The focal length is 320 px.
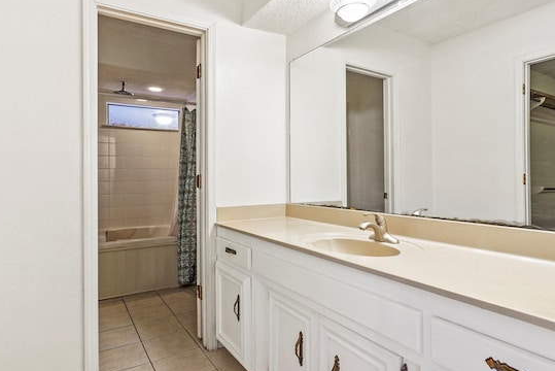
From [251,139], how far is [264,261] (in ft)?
3.10

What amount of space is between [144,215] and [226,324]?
2.76 metres

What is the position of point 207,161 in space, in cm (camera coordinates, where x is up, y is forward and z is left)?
(15, 204, 44)

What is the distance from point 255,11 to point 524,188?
1.70 m

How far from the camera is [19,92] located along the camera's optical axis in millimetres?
1553

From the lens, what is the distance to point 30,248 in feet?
5.25

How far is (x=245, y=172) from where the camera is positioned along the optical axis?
216cm

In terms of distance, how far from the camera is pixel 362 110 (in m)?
1.85

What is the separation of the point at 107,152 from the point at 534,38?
161 inches

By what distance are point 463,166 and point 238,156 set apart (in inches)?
51.6

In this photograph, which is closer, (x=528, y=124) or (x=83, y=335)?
(x=528, y=124)

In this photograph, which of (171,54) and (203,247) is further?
(171,54)

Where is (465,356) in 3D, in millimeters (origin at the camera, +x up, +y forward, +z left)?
(-394, 744, -436)

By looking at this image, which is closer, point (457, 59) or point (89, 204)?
point (457, 59)

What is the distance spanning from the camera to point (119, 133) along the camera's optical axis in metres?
4.00

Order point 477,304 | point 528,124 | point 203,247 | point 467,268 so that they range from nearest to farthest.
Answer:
point 477,304
point 467,268
point 528,124
point 203,247

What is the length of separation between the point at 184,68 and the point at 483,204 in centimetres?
292

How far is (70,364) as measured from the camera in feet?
5.57

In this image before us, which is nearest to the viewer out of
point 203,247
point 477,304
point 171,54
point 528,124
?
point 477,304

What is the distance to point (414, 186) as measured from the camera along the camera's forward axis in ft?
5.05

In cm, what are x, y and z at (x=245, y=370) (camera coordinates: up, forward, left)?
(-105, 185, 18)

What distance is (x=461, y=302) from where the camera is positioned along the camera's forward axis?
0.75m

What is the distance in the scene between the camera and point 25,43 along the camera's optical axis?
1558 millimetres
